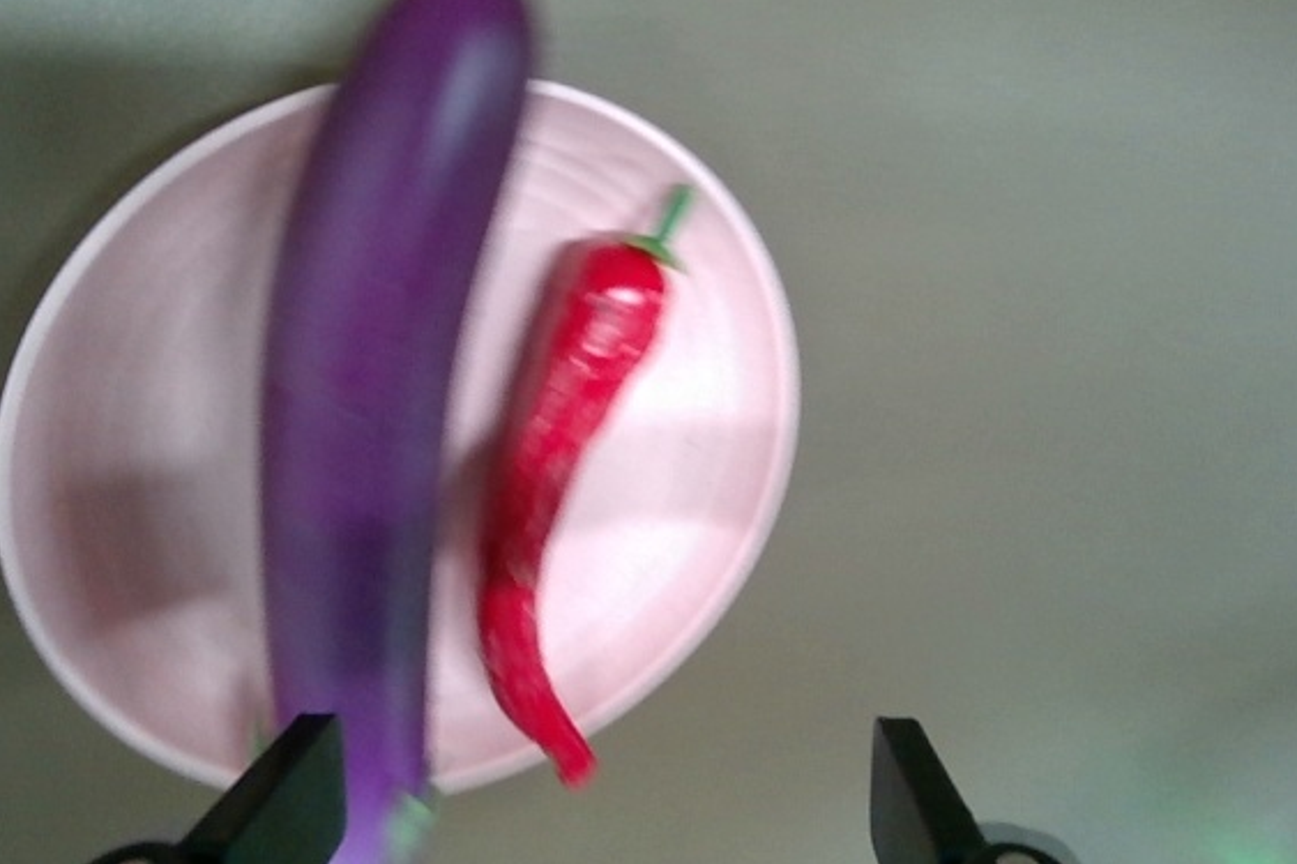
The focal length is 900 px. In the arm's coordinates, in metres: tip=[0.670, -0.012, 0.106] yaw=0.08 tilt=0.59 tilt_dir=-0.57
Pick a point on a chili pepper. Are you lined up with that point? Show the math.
Chili pepper: pixel (602, 307)
Where the gripper would land: (451, 484)
Gap right in the image ≈ 0.040 m
Gap up in the image ≈ 0.052 m
Image right, in the arm's axes = (cos(yaw), sin(yaw)) = (cos(0.08), sin(0.08)) = (0.997, 0.080)
Image up, in the arm's axes = (-sin(yaw), cos(yaw)) = (-0.080, 0.997)
Move = gap right × image right + gap up × image up = 0.040 × (0.997, 0.080) + 0.052 × (-0.080, 0.997) = (0.036, 0.055) m
New position = tip + move = (0.670, -0.012) + (0.036, 0.055) = (0.706, 0.043) m
Length of the move = √(0.036² + 0.055²) = 0.066 m
Lined up (within 0.02 m)? 0.066 ≥ 0.02, so no
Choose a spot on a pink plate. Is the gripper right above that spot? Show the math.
Pink plate: pixel (125, 429)
Where the gripper would land: (451, 484)
Gap right in the image ≈ -0.072 m
Gap up in the image ≈ 0.038 m
Image right, in the arm's axes = (cos(yaw), sin(yaw)) = (cos(0.08), sin(0.08)) = (0.997, 0.080)
Image up, in the arm's axes = (-sin(yaw), cos(yaw)) = (-0.080, 0.997)
Move = gap right × image right + gap up × image up = -0.072 × (0.997, 0.080) + 0.038 × (-0.080, 0.997) = (-0.075, 0.032) m
New position = tip + move = (0.670, -0.012) + (-0.075, 0.032) = (0.595, 0.020) m
Length of the move = √((-0.075)² + 0.032²) = 0.082 m
Lined up (within 0.02 m)? 0.082 ≥ 0.02, so no
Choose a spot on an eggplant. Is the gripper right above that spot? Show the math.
Eggplant: pixel (418, 134)
Where the gripper would land: (451, 484)
Gap right in the image ≈ -0.005 m
Gap up in the image ≈ 0.101 m
Image right, in the arm's axes = (cos(yaw), sin(yaw)) = (cos(0.08), sin(0.08)) = (0.997, 0.080)
Image up, in the arm's axes = (-sin(yaw), cos(yaw)) = (-0.080, 0.997)
Move = gap right × image right + gap up × image up = -0.005 × (0.997, 0.080) + 0.101 × (-0.080, 0.997) = (-0.013, 0.100) m
New position = tip + move = (0.670, -0.012) + (-0.013, 0.100) = (0.657, 0.088) m
Length of the move = √((-0.013)² + 0.100²) = 0.101 m
Lined up (within 0.02 m)? 0.101 ≥ 0.02, so no
